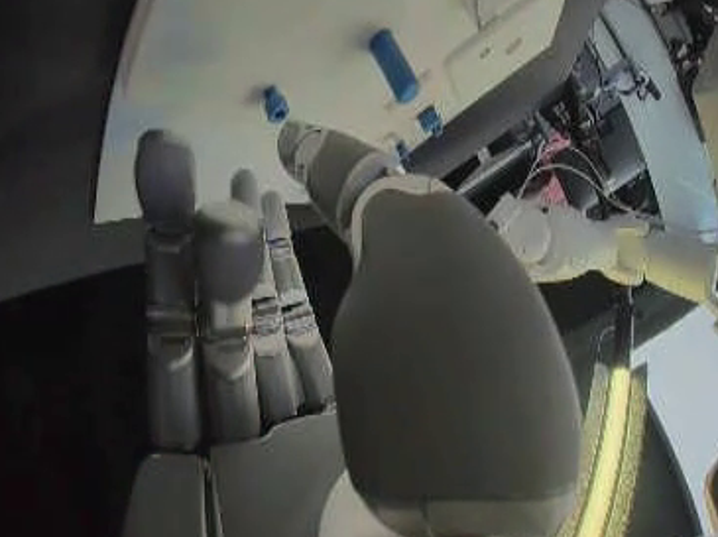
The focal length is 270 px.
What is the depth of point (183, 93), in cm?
11.2
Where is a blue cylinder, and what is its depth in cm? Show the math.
Position in the image: (382, 46)
Edge pixels: (377, 34), (412, 100)
Size in the image = sqrt((412 - 377)^2 + (100 - 34)^2) = 75 px
Actual size: about 4.2 cm
Distance from the camera = focal length * actual size / size in the image = 270 * 4.2 / 75 = 15.1 cm
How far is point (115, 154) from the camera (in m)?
0.110
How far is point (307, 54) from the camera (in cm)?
14.0
